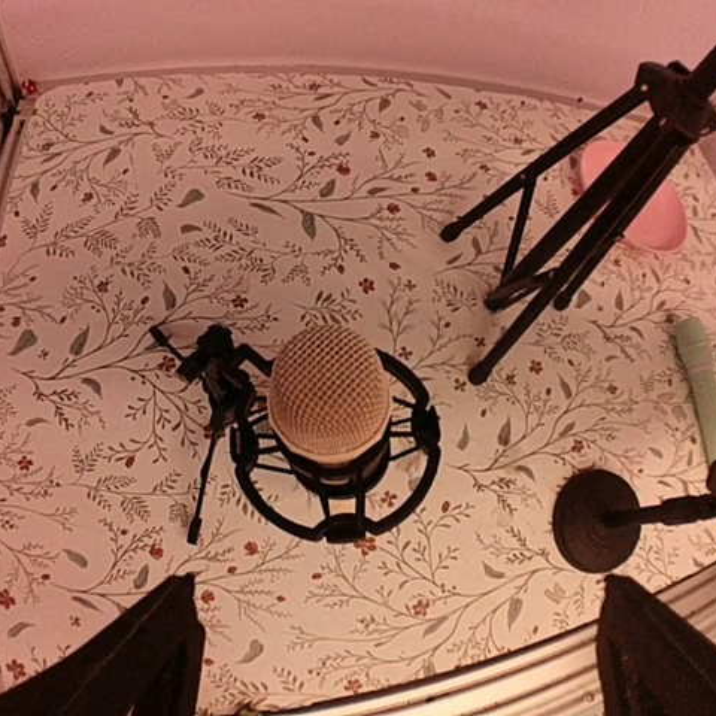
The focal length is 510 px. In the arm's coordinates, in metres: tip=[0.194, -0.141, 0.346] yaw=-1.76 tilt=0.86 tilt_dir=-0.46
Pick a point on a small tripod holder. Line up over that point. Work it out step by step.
Small tripod holder: pixel (677, 93)
Where the gripper would land: (280, 553)
Offset right in the picture ≈ 0.182 m
Offset up in the picture ≈ 0.249 m
Picture right, in the arm's axes = (cos(yaw), sin(yaw)) = (cos(-1.76), sin(-1.76)) = (-0.188, -0.982)
Picture up, in the arm's axes = (-sin(yaw), cos(yaw)) = (0.982, -0.188)
Move = offset right × picture right + offset up × picture up = 0.182 × (-0.188, -0.982) + 0.249 × (0.982, -0.188) = (0.210, -0.226) m
New position = tip + move = (0.194, -0.141) + (0.210, -0.226) = (0.404, -0.367) m
Length of the move = √(0.210² + (-0.226)²) = 0.309 m
Lined up before moving (within 0.02 m)? 0.309 ≥ 0.02, so no
